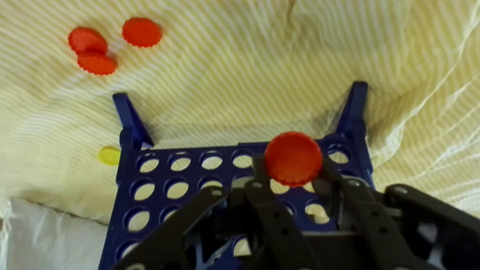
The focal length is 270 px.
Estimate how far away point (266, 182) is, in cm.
13.0
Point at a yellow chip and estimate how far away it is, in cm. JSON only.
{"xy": [109, 155], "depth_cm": 36.9}
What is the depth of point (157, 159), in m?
0.301
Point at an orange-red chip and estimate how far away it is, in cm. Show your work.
Position in the image: (293, 158)
Edges: (289, 131), (298, 186)
Size in pixels = sqrt((298 - 289)**2 + (186 - 131)**2) = 56 px
Physical size ~ 3.0 cm
Depth = focal length * physical size / size in pixels = 270 * 3.0 / 56 = 14.5 cm
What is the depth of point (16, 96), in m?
0.283
